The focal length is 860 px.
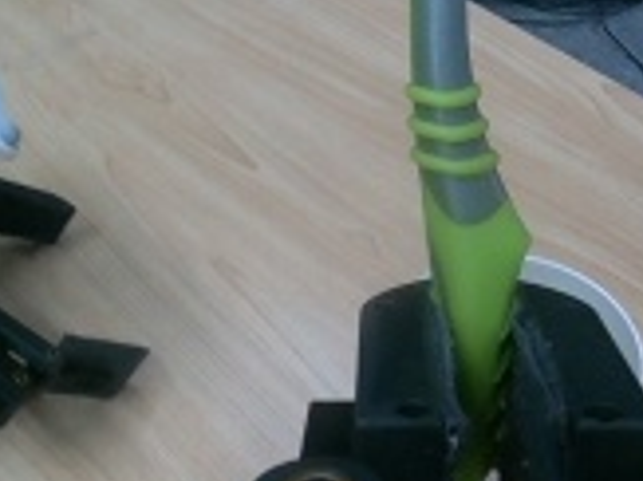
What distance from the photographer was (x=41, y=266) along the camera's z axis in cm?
40.6

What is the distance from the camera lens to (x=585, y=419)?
2.92 inches

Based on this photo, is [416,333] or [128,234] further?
[128,234]

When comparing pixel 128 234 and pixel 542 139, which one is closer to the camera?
pixel 128 234

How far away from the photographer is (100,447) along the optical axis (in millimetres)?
338

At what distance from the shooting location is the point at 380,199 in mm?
430

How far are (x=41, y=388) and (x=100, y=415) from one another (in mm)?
39

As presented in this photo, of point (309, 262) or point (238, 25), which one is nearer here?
point (309, 262)

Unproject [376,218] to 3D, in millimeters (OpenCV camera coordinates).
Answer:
(28, -10, 422)

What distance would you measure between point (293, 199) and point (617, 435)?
36.3cm

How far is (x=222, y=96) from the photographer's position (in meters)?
0.487

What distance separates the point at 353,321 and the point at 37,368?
5.29 inches

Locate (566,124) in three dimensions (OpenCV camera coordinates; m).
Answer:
(0.134, -0.063, 0.466)

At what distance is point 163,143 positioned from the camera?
1.518 ft

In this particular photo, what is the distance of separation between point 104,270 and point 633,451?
354mm

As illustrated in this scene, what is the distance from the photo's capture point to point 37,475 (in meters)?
0.330

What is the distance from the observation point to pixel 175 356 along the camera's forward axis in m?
0.368

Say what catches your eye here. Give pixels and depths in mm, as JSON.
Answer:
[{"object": "green toothbrush", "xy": [459, 218], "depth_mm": 94}]
